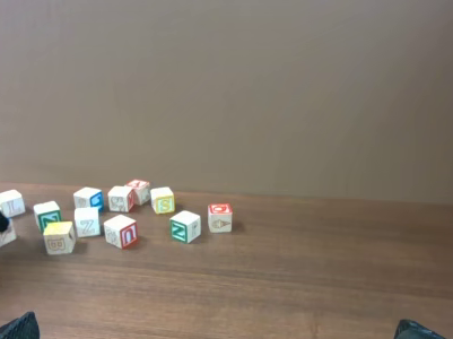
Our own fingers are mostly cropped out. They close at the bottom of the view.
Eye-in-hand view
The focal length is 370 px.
**Question:** Do you know how far the fingertips are from the green-faced cube at (185, 222)? In cm, please.
**Answer:** roughly 39.0 centimeters

